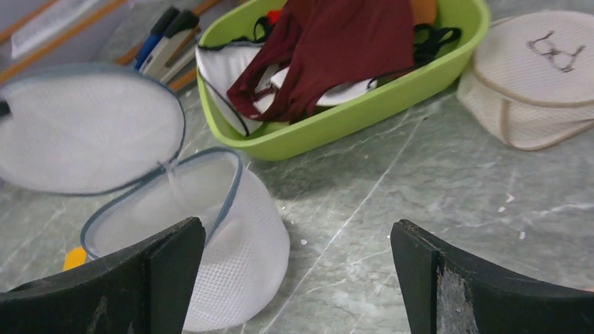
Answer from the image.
Input: How far do I shift left or right to line up with the laundry bag located at <86, 140>?
A: left: 178mm B: right: 178mm
Output: A
Input: How far left/right must the TCP travel to sit in line with the red garment located at <350, 47>?
A: left: 55mm B: right: 55mm
Output: B
Input: Along the tool's pointing axis, how far past the tip is the laundry bag located at <86, 140>?
A: 66mm B: 123mm
Output: B
